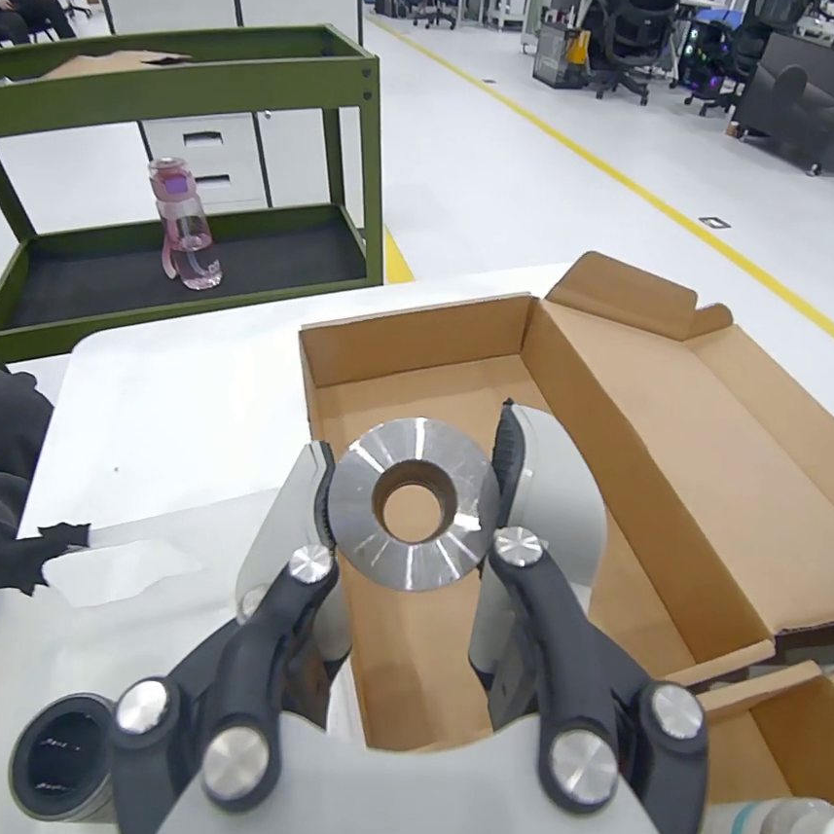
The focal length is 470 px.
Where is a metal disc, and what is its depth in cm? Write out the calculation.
Position in the image: (370, 553)
Endpoints: (395, 590), (428, 420)
Apparent span = sqrt((428 - 395)**2 + (590 - 420)**2) = 173 px
Real span ~ 4.1 cm
Distance from the camera = focal length * real span / apparent span = 470 * 4.1 / 173 = 11.1 cm
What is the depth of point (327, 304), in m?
0.52
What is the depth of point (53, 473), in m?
0.38
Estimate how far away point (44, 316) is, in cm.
79.2
